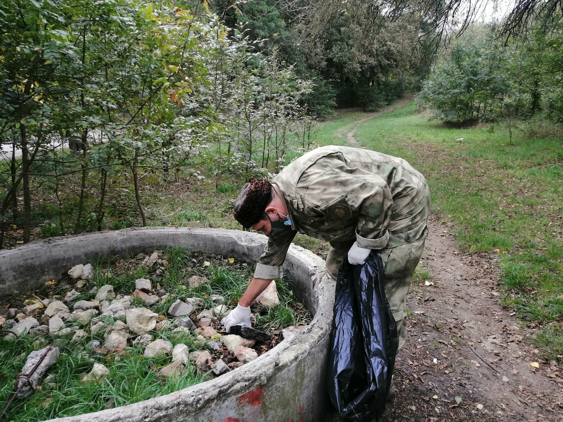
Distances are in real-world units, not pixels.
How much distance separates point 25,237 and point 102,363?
1.64 meters

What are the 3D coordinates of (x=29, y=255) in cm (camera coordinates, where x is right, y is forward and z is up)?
(-199, 280, -35)

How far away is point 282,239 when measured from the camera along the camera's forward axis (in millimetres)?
2223

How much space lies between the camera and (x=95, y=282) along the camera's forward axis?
287 centimetres

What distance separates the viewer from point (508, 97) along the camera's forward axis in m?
11.9

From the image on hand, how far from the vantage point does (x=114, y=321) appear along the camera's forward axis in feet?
7.87

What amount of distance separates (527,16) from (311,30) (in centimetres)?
327

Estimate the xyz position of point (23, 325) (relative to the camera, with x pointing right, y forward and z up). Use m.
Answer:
(-1.67, 2.30, -0.74)

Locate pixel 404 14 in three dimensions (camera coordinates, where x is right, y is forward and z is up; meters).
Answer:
(2.10, 6.05, 3.36)

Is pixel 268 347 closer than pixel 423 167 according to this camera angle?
Yes

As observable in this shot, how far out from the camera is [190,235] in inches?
133

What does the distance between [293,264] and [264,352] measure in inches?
31.6

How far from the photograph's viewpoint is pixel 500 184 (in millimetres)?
6727

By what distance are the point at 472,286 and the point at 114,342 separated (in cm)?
344

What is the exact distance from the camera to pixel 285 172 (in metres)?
2.04

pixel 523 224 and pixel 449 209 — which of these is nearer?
pixel 523 224

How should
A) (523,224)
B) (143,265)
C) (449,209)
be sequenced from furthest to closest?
(449,209)
(523,224)
(143,265)

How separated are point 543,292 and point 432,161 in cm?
649

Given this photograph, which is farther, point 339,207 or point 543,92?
point 543,92

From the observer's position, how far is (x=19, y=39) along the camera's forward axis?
2330mm

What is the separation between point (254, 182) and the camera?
199 cm

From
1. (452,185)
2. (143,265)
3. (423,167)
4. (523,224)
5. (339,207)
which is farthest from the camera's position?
(423,167)

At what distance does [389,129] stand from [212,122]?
14312 mm
